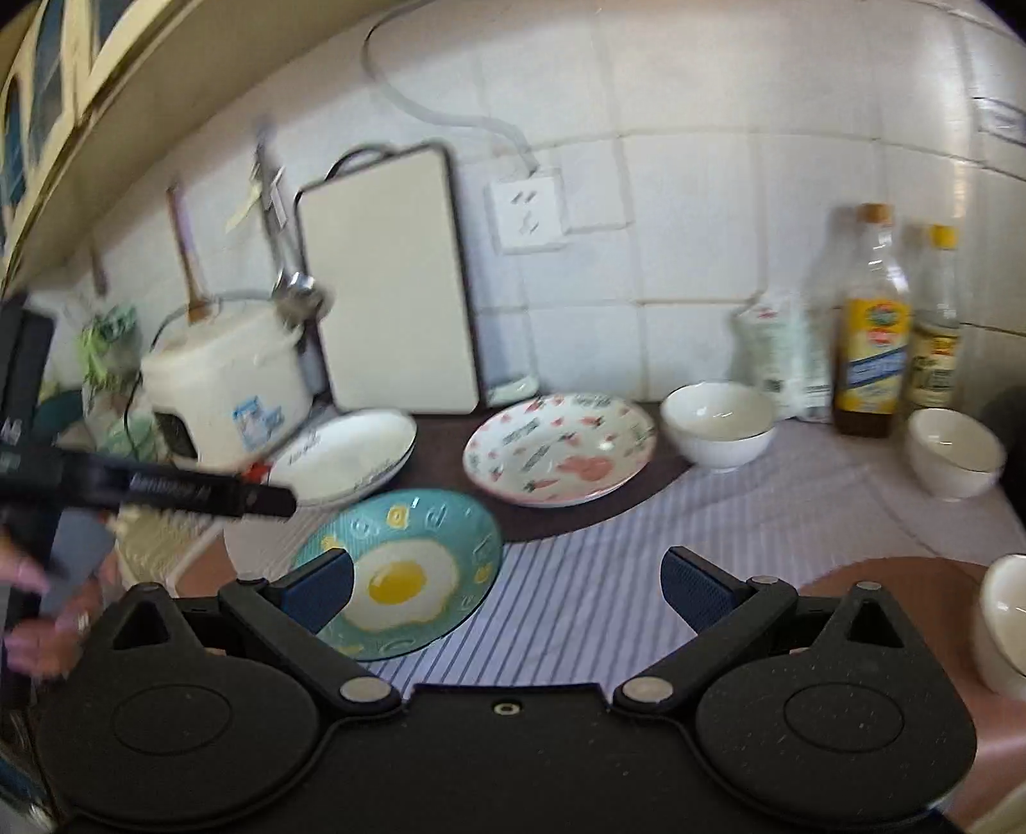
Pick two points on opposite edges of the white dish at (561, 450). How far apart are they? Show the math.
Real size ≈ 19.5 cm
Edges: (464, 450), (653, 450)
Size in the image = 653 − 464 = 189 px
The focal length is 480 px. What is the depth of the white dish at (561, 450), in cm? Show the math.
Distance from the camera = focal length × real size ÷ size in the image = 480 × 19.5 ÷ 189 = 49.5 cm
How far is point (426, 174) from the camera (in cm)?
50.9
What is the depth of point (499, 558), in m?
0.361
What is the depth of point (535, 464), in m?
0.501
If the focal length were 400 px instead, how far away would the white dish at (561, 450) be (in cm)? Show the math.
Distance from the camera = focal length × real size ÷ size in the image = 400 × 19.5 ÷ 189 = 41.3 cm
